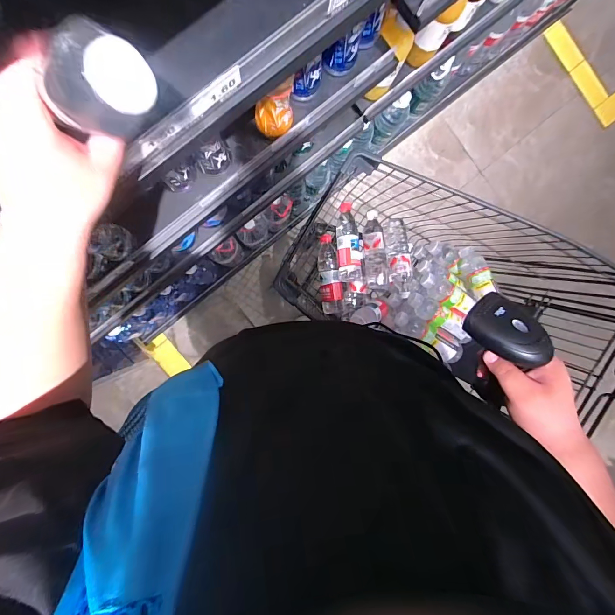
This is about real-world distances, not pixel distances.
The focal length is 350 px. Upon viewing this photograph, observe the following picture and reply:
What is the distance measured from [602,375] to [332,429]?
63.5 cm

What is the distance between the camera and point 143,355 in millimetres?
1322

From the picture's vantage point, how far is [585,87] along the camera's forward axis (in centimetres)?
161.9

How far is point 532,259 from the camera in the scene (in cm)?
86.8

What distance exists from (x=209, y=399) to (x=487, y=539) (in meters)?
0.218

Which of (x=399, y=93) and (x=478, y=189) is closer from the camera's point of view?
(x=399, y=93)

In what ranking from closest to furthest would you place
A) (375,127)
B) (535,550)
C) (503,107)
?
(535,550) < (375,127) < (503,107)

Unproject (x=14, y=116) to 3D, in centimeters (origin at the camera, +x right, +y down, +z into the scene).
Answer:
(-20.7, -13.5, 24.5)

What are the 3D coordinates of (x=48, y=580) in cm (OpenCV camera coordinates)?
(-11.9, 12.6, 16.0)

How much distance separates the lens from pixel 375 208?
102.3cm

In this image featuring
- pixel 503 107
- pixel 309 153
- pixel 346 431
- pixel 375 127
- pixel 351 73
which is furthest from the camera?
pixel 503 107

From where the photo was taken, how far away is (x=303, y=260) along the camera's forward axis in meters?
1.057

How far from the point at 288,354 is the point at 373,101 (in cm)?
79.1

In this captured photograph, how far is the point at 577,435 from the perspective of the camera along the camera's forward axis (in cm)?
37.2

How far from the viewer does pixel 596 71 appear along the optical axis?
63.00 inches

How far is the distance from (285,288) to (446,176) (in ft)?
3.794

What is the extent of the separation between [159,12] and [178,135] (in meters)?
0.330

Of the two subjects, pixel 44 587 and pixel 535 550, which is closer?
pixel 44 587

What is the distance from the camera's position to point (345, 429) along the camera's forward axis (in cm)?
43.3

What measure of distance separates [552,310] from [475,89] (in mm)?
1207

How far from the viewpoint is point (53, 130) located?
0.846 ft

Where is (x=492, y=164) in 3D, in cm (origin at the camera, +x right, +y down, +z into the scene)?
(85.6, -66.6, 160.6)

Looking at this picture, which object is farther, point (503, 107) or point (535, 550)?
point (503, 107)
